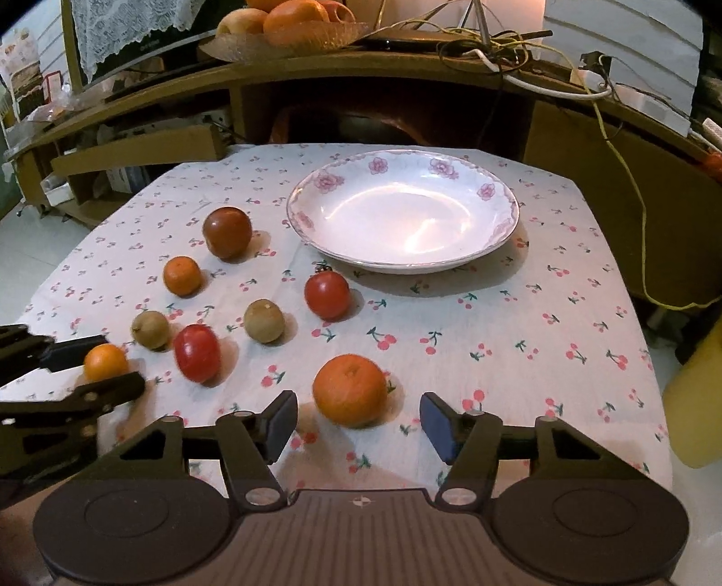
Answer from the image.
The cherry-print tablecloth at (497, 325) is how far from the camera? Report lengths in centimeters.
19.4
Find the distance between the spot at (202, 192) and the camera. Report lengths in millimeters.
336
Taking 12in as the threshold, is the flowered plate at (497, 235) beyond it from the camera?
No.
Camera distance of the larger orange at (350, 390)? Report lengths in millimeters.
144
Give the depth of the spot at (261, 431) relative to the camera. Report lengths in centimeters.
9.0
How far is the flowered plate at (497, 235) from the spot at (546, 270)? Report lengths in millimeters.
51
